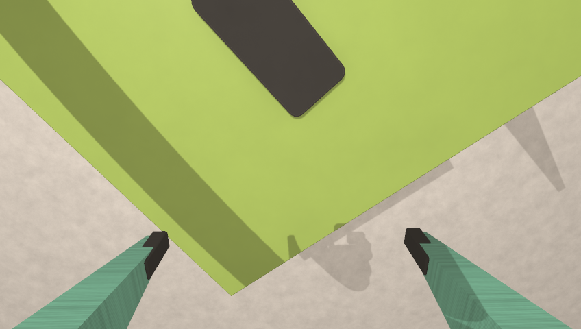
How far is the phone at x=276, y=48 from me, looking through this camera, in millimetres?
about 296 mm
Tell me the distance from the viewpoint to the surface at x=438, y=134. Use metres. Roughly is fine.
about 0.35 m
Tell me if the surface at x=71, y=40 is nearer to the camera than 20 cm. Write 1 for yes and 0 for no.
0
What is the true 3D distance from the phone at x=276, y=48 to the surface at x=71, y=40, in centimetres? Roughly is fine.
about 20 cm
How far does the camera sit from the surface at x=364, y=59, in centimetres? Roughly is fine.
about 31 cm
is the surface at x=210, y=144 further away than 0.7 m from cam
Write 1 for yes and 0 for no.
0
